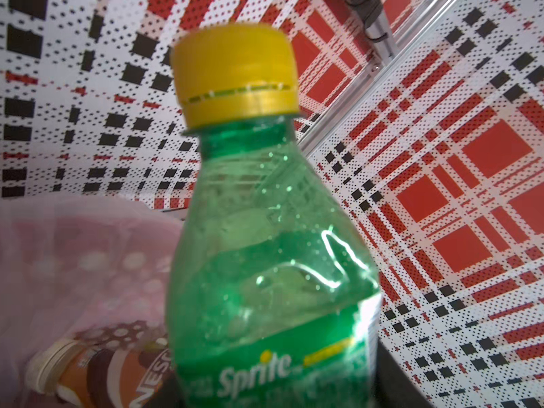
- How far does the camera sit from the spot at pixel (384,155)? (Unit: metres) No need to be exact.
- approximately 0.48 m
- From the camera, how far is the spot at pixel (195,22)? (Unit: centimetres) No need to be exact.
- approximately 24 cm
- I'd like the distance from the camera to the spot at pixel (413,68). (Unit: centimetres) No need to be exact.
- approximately 43 cm
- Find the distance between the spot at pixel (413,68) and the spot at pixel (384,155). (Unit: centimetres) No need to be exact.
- approximately 16 cm
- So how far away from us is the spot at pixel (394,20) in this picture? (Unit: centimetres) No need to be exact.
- approximately 38 cm
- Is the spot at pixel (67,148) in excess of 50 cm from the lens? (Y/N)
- N
